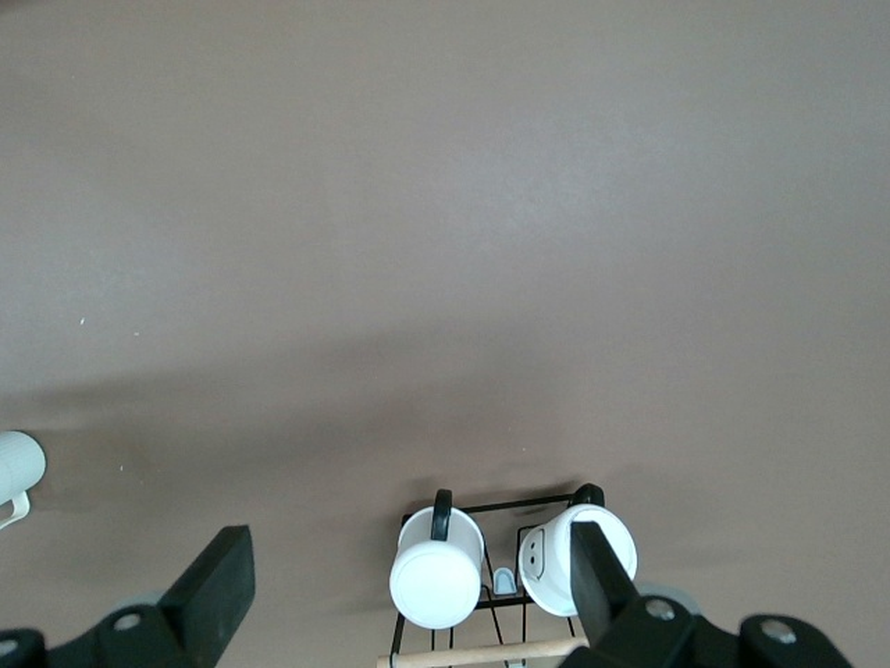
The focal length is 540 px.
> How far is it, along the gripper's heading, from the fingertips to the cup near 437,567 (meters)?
The cup near 437,567: 0.325 m.
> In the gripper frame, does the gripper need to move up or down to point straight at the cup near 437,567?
It's down in the gripper's frame.
